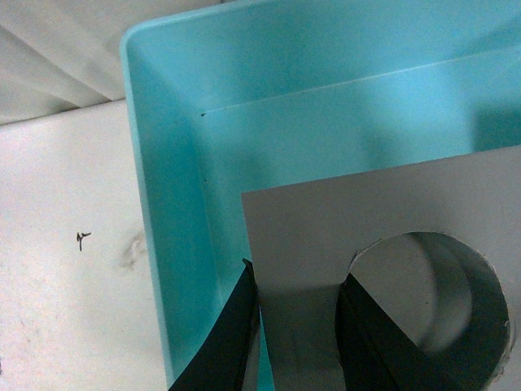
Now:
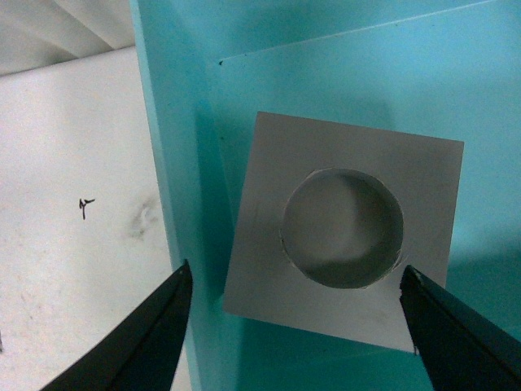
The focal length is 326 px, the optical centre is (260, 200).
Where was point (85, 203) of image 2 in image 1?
[82, 236]
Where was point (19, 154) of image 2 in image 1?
[24, 192]
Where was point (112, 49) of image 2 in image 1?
[111, 100]
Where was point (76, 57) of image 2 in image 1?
[78, 106]
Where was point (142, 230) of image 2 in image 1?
[133, 260]
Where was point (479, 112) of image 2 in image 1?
[426, 157]
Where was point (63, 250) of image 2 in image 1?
[61, 279]
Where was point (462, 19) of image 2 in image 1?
[411, 78]
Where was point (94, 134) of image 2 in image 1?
[91, 175]
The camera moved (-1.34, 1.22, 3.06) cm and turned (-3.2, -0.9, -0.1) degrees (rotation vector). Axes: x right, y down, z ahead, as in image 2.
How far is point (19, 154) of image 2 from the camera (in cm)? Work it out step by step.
Match in image 1: (24, 192)
Lens distortion: small
Corrected for the turn = (24, 192) rotated by (3.2, 0.9, 0.1) degrees = (31, 174)
Disparity in y = 174 - 154 = 20 px
Pixels from centre = 174 - 200 = -26 px
Depth = (focal length * move down - pixels from centre * move ahead) / disparity = (326 * 1.22 - (-26) * 3.06) / 20 = (397.72 - (-79.56)) / 20 = 477.28 / 20 = 23.9 cm
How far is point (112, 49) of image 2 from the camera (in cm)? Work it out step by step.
Match in image 1: (111, 100)
Lens distortion: small
Corrected for the turn = (111, 100) rotated by (3.2, 0.9, 0.1) degrees = (115, 80)
Disparity in y = 80 - 49 = 31 px
Pixels from centre = 80 - 200 = -120 px
Depth = (focal length * move down - pixels from centre * move ahead) / disparity = (326 * 1.22 - (-120) * 3.06) / 31 = (397.72 - (-367.2)) / 31 = 764.92 / 31 = 24.7 cm
